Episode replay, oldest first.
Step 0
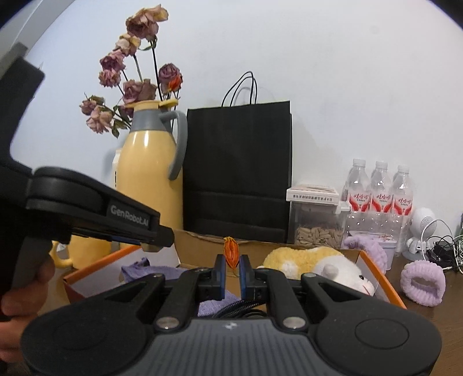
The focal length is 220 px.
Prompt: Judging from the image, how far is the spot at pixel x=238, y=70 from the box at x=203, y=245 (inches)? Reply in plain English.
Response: The distance separating the spot at pixel x=238, y=70 and the box at x=203, y=245 is roughly 19.1 in.

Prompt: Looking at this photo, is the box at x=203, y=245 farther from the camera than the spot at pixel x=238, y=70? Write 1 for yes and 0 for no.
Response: 0

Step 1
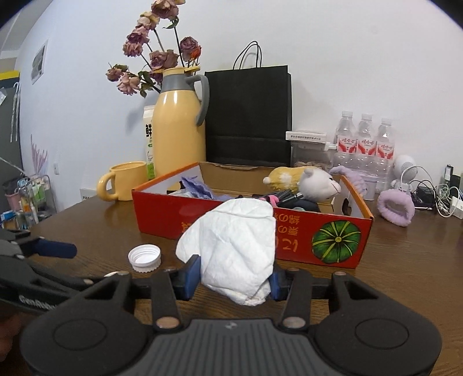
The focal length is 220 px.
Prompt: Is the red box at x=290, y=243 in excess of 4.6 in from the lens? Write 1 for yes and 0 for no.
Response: 1

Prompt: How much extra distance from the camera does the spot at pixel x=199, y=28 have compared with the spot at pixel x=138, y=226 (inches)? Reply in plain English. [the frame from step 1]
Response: The depth offset of the spot at pixel x=199, y=28 relative to the spot at pixel x=138, y=226 is 9.8 in.

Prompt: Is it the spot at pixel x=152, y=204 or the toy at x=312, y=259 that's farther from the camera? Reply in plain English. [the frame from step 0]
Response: Between the spot at pixel x=152, y=204 and the toy at x=312, y=259, the more distant from the lens is the spot at pixel x=152, y=204.

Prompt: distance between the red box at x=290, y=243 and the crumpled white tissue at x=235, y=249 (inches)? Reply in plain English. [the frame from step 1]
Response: The distance of the red box at x=290, y=243 from the crumpled white tissue at x=235, y=249 is about 5.5 in.

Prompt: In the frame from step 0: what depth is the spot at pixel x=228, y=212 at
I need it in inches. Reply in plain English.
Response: Along the camera's viewing axis, the spot at pixel x=228, y=212 is 18.7 in out.

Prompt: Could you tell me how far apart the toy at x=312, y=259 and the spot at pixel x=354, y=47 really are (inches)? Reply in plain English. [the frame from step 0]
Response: The straight-line distance between the toy at x=312, y=259 and the spot at pixel x=354, y=47 is 23.2 in.

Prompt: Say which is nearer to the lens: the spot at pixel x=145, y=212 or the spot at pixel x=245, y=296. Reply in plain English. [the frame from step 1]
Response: Between the spot at pixel x=145, y=212 and the spot at pixel x=245, y=296, the one closer to the camera is the spot at pixel x=245, y=296.

